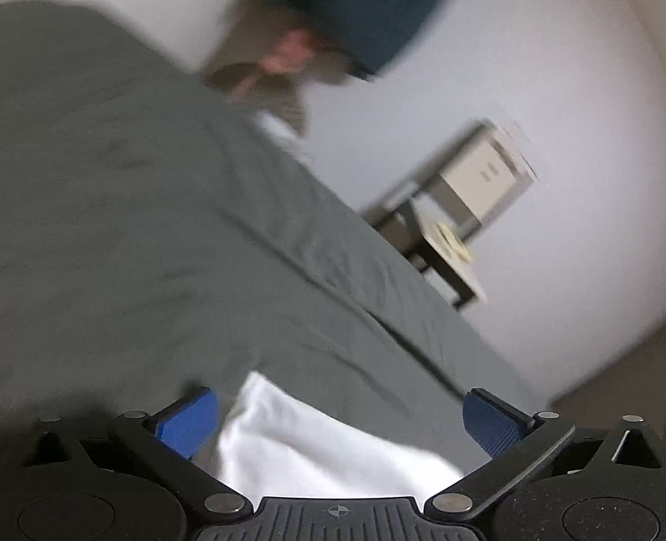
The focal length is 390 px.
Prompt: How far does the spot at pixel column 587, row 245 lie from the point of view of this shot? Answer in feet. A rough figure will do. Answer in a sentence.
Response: In camera coordinates, the spot at pixel column 587, row 245 has a depth of 6 ft.

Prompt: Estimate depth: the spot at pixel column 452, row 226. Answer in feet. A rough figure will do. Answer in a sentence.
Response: Judging by eye, the spot at pixel column 452, row 226 is 6 ft from the camera.

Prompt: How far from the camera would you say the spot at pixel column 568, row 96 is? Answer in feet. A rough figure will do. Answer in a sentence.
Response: From the lens, the spot at pixel column 568, row 96 is about 5 ft away.

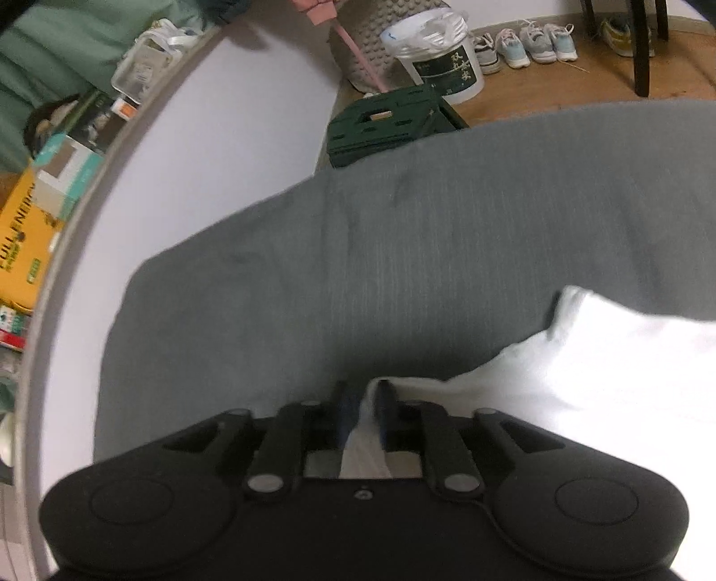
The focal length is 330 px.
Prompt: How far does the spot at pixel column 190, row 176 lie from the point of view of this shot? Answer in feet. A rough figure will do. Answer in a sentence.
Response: In camera coordinates, the spot at pixel column 190, row 176 has a depth of 2 ft.

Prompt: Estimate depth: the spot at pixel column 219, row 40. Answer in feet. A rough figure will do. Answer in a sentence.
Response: Judging by eye, the spot at pixel column 219, row 40 is 2 ft from the camera.

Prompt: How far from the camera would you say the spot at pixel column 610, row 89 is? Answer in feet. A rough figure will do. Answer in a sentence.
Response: From the lens, the spot at pixel column 610, row 89 is about 2 ft away.

